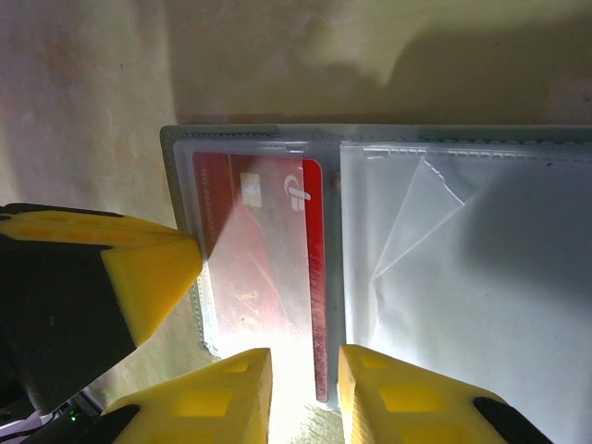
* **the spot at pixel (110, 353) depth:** 11.4 cm
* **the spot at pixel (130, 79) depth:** 15.0 cm
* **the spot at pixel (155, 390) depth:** 6.9 cm
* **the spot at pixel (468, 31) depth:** 7.3 cm
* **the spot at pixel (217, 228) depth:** 12.9 cm
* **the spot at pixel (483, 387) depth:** 8.8 cm
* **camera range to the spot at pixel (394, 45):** 8.3 cm
